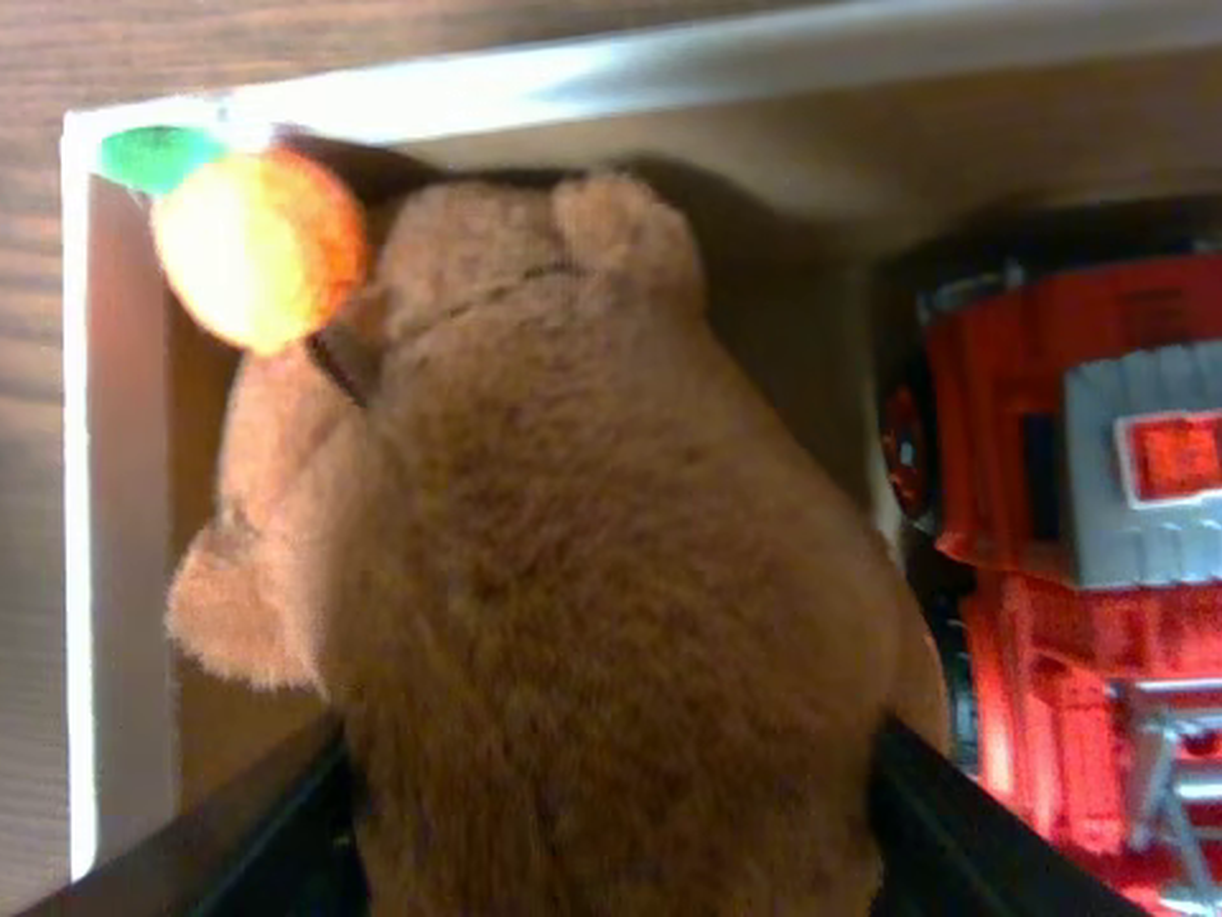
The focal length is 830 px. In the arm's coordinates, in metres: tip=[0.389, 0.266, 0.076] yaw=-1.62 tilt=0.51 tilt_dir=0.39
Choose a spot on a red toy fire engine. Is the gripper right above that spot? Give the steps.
Red toy fire engine: at (1172, 589)
Where the gripper would land: (601, 758)
Error right in the picture ≈ 0.067 m
Error up in the picture ≈ 0.018 m
Picture right, in the arm's axes = (cos(yaw), sin(yaw)) = (cos(-1.62), sin(-1.62)) = (-0.049, -0.999)
Picture up, in the arm's axes = (-sin(yaw), cos(yaw)) = (0.999, -0.049)
Move = error right × picture right + error up × picture up = 0.067 × (-0.049, -0.999) + 0.018 × (0.999, -0.049) = (0.015, -0.068) m
New position = tip + move = (0.389, 0.266) + (0.015, -0.068) = (0.404, 0.198) m
Length of the move = √(0.015² + (-0.068)²) = 0.070 m
Lined up (within 0.02 m)? 0.070 ≥ 0.02, so no
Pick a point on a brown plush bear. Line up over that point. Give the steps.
Brown plush bear: at (561, 561)
Where the gripper would land: (601, 758)
Error right in the picture ≈ 0.000 m
Error up in the picture ≈ 0.024 m
Picture right, in the arm's axes = (cos(yaw), sin(yaw)) = (cos(-1.62), sin(-1.62)) = (-0.049, -0.999)
Picture up, in the arm's axes = (-sin(yaw), cos(yaw)) = (0.999, -0.049)
Move = error right × picture right + error up × picture up = 0.000 × (-0.049, -0.999) + 0.024 × (0.999, -0.049) = (0.024, -0.001) m
New position = tip + move = (0.389, 0.266) + (0.024, -0.001) = (0.413, 0.265) m
Length of the move = √(0.024² + (-0.001)²) = 0.024 m
Already lined up (within 0.02 m)? 0.024 ≥ 0.02, so no
